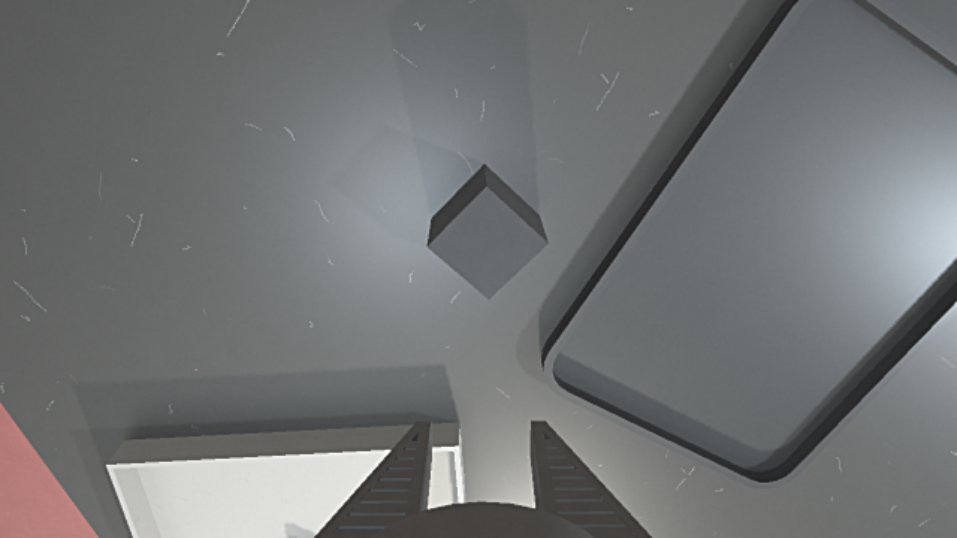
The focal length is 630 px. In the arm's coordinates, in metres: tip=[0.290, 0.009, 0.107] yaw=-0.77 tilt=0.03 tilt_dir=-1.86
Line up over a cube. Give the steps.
Cube: at (486, 232)
Spot straight below the gripper: (474, 220)
Offset right in the picture ≈ 0.006 m
Offset up in the picture ≈ -0.006 m
Picture right, in the arm's axes = (cos(yaw), sin(yaw)) = (cos(-0.77), sin(-0.77)) = (0.718, -0.696)
Picture up, in the arm's axes = (-sin(yaw), cos(yaw)) = (0.696, 0.718)
Move = offset right × picture right + offset up × picture up = 0.006 × (0.718, -0.696) + (-0.006) × (0.696, 0.718) = (0.000, -0.008) m
Goal = tip + move = (0.290, 0.009) + (0.000, -0.008) = (0.290, 0.001) m
Length of the move = √(0.000² + (-0.008)²) = 0.008 m
Lined up before the move (within 0.02 m)? 0.008 < 0.02, so yes
